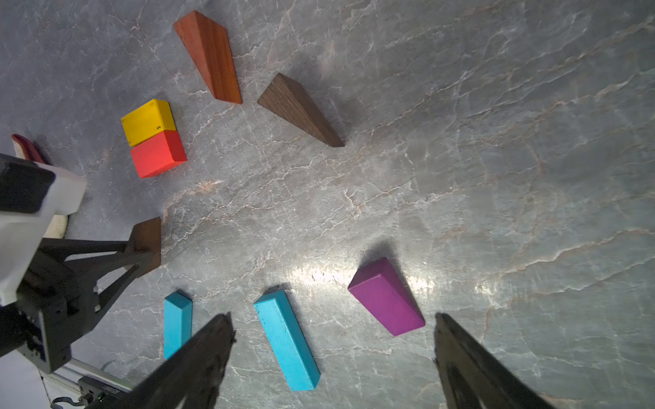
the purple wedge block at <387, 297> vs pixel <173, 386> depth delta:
10.3 cm
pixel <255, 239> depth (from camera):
22.5 cm
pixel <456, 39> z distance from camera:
14.2 cm
